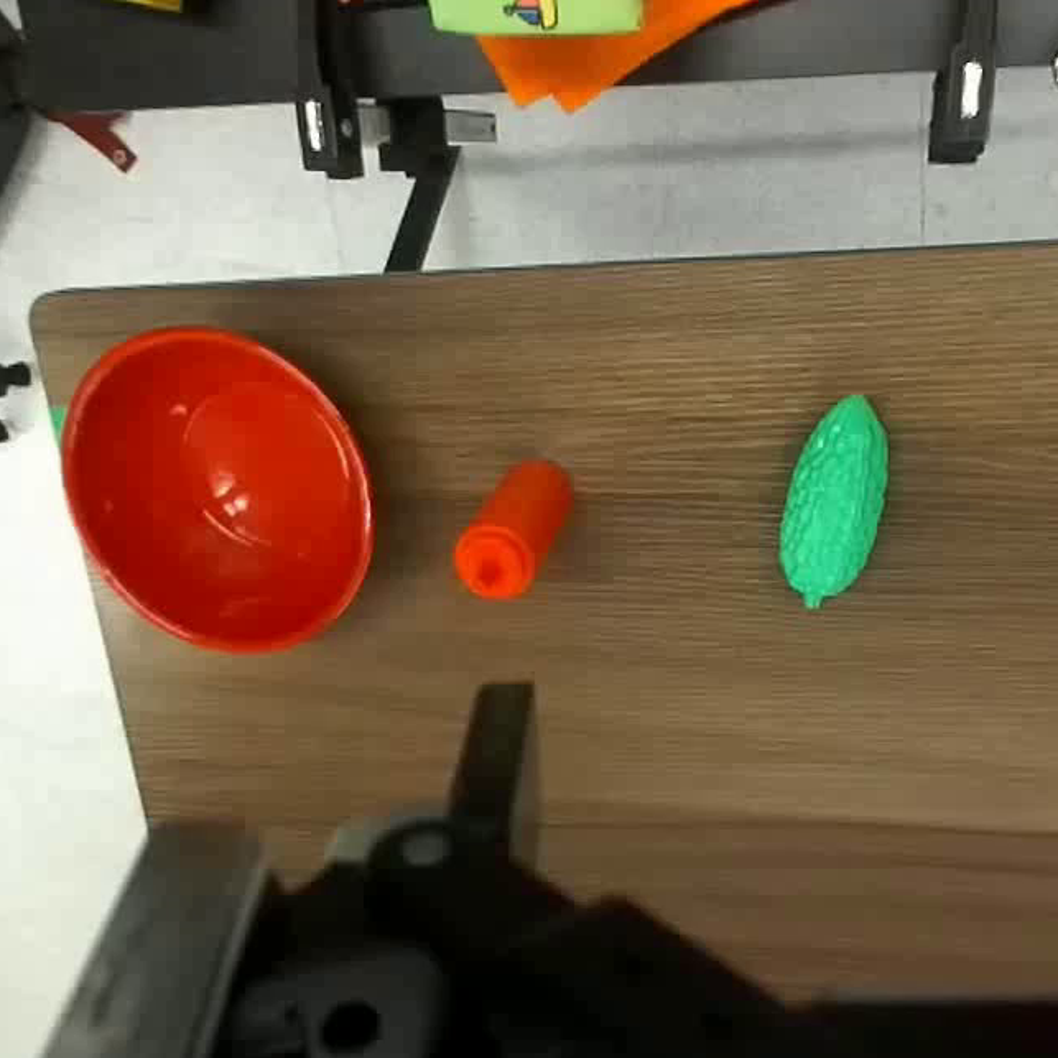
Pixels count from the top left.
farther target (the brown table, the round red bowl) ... The round red bowl.
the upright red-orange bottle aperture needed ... 36mm.
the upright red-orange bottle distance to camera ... 519mm.
